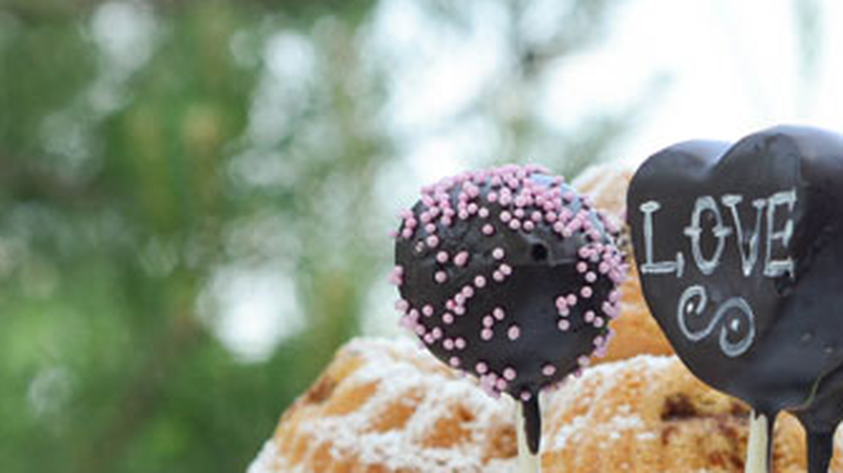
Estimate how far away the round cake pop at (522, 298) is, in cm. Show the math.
Edge pixels: (507, 164), (509, 399)
Actual size ≈ 4.2 cm
Size in the image = √((509 − 507)² + (399 − 164)²) = 235 px
Focal length ≈ 5730 px
Depth = focal length × actual size / size in the image = 5730 × 4.2 / 235 = 102.4 cm
